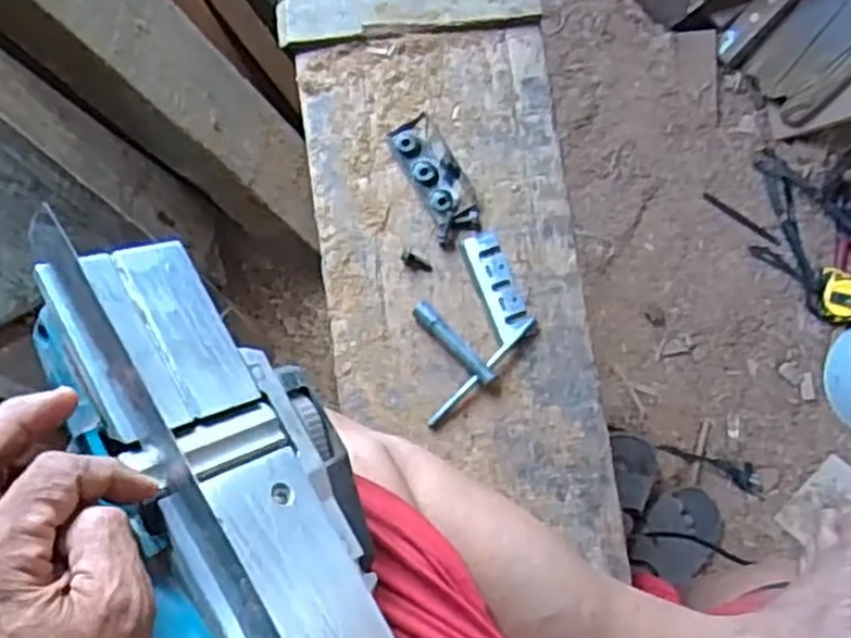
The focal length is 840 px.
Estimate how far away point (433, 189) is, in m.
0.617
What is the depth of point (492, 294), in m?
0.611
